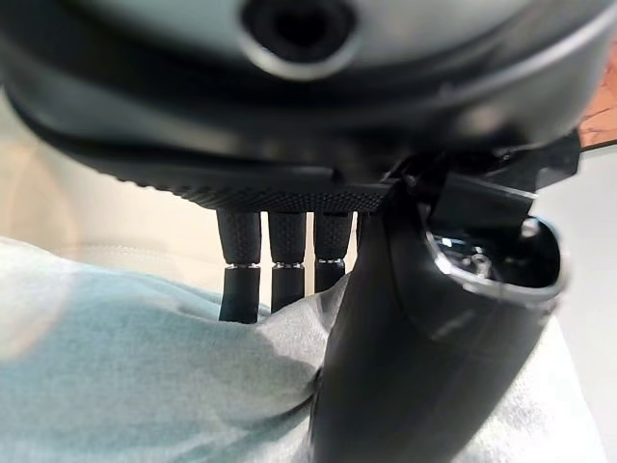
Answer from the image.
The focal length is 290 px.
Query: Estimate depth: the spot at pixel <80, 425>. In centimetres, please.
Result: Around 10.3 cm.
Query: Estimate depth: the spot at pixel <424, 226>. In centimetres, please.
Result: Around 6.6 cm.
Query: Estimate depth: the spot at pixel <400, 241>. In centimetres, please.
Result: Around 6.9 cm.
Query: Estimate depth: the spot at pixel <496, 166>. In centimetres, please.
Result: Around 6.5 cm.
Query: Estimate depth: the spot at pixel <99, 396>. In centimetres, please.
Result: Around 10.6 cm.
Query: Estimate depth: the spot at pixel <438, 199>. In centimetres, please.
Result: Around 6.7 cm.
